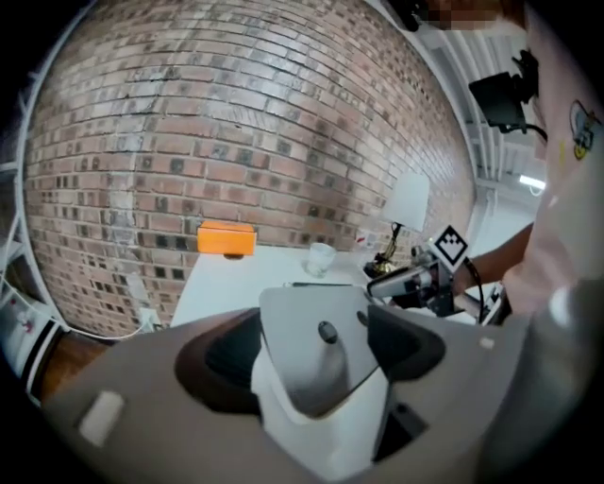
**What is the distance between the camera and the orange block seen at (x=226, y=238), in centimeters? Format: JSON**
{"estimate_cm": 35.7}

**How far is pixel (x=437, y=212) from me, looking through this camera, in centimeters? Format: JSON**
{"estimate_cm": 106.7}

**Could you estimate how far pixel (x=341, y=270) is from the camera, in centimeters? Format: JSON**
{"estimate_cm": 47.7}

